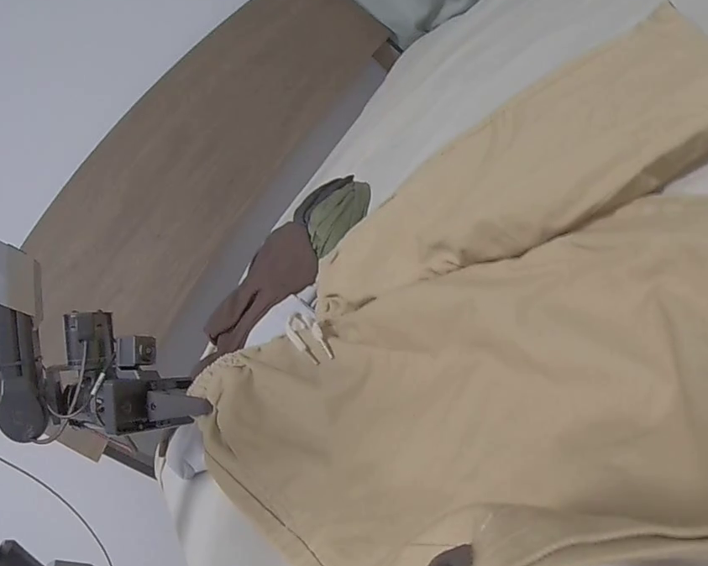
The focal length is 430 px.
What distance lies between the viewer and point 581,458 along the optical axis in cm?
14.6

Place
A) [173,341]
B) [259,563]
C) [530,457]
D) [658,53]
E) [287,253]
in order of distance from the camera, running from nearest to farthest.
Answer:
[530,457], [658,53], [259,563], [287,253], [173,341]

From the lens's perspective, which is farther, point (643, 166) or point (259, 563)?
point (259, 563)

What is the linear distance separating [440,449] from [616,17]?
19.08 inches

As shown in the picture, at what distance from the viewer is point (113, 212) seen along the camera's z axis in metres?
1.03

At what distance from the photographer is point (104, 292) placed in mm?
996

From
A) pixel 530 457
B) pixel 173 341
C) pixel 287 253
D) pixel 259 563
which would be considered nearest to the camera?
pixel 530 457

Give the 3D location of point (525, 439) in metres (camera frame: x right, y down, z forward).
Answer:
(0.074, 0.070, 0.176)

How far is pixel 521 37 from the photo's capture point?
1.936ft

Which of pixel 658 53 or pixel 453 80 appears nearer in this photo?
pixel 658 53

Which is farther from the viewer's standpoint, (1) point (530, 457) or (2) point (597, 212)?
(2) point (597, 212)

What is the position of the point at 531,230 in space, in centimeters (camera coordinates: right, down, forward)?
(10.5, -3.3, 24.9)

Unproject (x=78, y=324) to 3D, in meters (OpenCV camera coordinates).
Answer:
(-0.306, 0.039, 0.461)

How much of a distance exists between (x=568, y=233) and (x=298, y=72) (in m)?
1.24

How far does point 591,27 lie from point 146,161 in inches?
40.24

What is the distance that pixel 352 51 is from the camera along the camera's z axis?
4.450 ft

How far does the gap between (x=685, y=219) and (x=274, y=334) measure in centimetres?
47.3

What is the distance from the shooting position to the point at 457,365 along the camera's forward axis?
24.7cm

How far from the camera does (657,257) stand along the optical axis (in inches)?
6.69

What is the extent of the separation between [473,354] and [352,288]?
18.8cm

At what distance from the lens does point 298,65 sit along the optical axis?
127.8 cm

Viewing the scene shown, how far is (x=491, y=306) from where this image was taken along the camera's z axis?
0.793 ft

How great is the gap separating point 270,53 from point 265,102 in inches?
6.55
